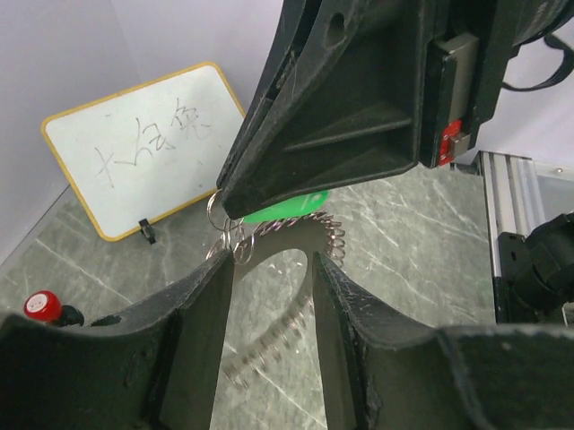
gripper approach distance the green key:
3 cm
